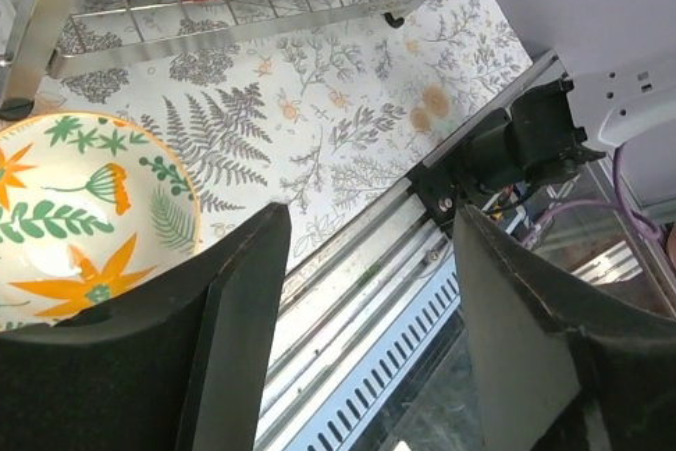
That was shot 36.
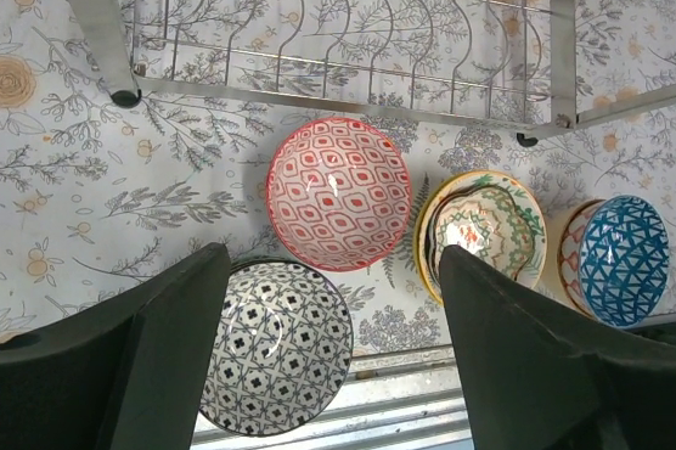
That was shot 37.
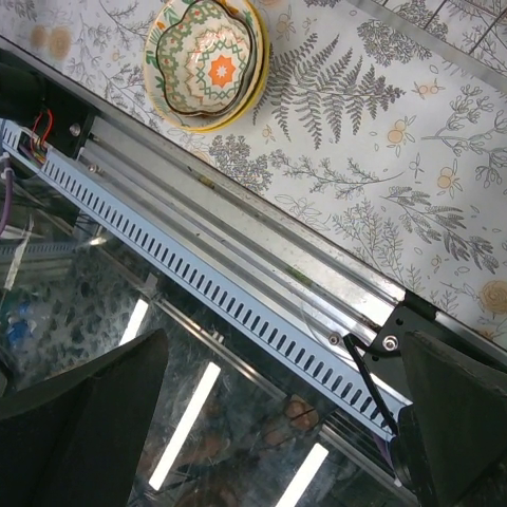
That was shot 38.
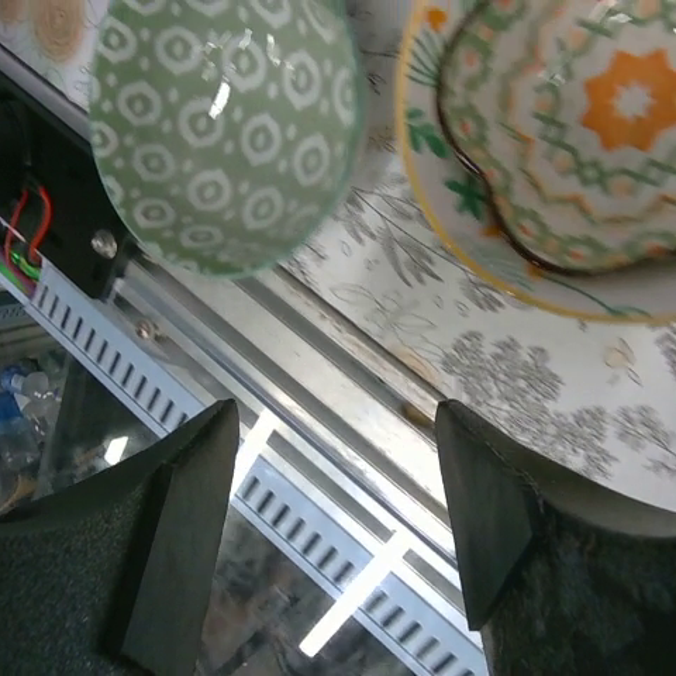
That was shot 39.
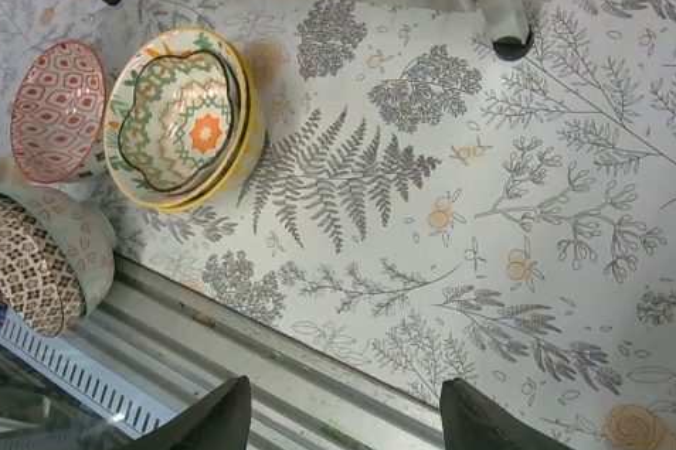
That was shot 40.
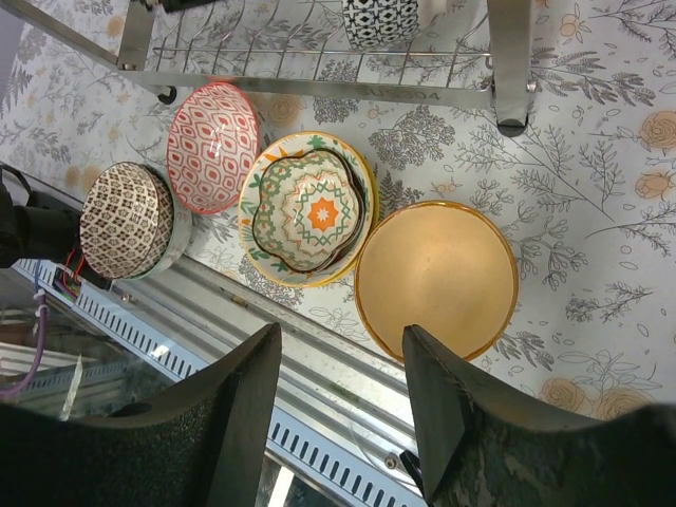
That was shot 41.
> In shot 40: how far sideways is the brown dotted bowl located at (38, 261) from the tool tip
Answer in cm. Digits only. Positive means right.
-22.0
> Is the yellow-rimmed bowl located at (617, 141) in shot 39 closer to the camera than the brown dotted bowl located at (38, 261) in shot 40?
Yes.
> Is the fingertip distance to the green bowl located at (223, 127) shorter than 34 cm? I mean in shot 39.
Yes.
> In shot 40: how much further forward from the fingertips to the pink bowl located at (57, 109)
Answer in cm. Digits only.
33.6
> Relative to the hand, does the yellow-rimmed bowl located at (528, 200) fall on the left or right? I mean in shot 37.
right
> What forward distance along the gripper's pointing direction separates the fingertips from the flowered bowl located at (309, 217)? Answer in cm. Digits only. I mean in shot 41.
17.8
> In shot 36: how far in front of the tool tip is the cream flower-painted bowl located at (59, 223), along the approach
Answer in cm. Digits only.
8.4
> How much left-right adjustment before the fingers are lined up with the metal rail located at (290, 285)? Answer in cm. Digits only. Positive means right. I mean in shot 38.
0.8
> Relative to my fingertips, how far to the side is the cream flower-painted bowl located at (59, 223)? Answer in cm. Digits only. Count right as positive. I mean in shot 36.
-18.3
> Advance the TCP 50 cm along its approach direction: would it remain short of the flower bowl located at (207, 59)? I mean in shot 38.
No.
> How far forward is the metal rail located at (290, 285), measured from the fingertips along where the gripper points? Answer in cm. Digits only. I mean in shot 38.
16.1
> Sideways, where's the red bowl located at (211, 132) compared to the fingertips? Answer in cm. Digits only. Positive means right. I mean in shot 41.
-12.7
